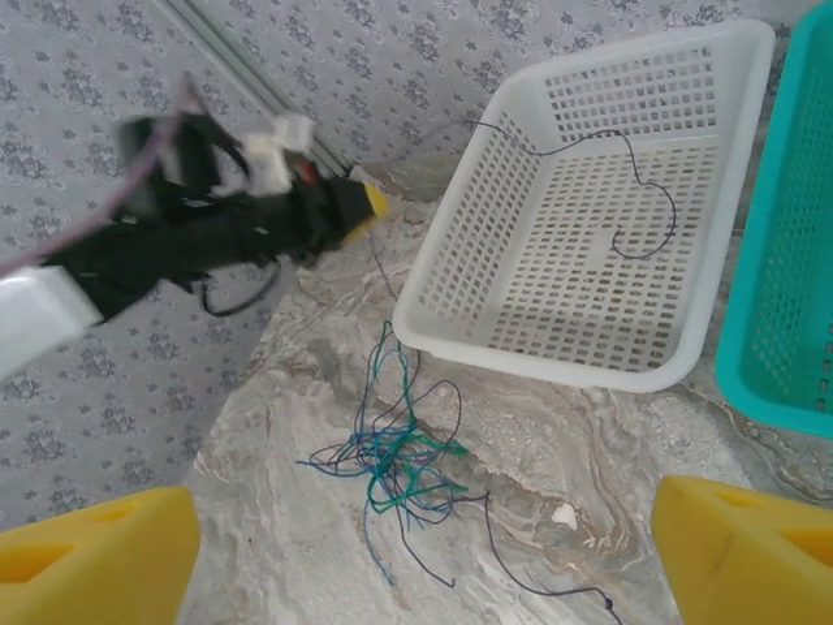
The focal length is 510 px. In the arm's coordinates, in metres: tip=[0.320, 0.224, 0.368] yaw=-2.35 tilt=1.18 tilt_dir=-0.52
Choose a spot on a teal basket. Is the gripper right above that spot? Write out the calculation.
Teal basket: at (776, 341)
Spot straight below the gripper: below the image
Offset right in the image ≈ 0.106 m
Offset up in the image ≈ 0.163 m
Image right, in the arm's axes = (cos(yaw), sin(yaw)) = (cos(-2.35), sin(-2.35)) = (-0.703, -0.711)
Image up, in the arm's axes = (-sin(yaw), cos(yaw)) = (0.711, -0.703)
Move = offset right × image right + offset up × image up = 0.106 × (-0.703, -0.711) + 0.163 × (0.711, -0.703) = (0.041, -0.190) m
Target = tip + move = (0.320, 0.224) + (0.041, -0.190) = (0.361, 0.034) m
Distance to move = √(0.041² + (-0.190)²) = 0.194 m
Lined up (within 0.02 m)? 0.194 ≥ 0.02, so no
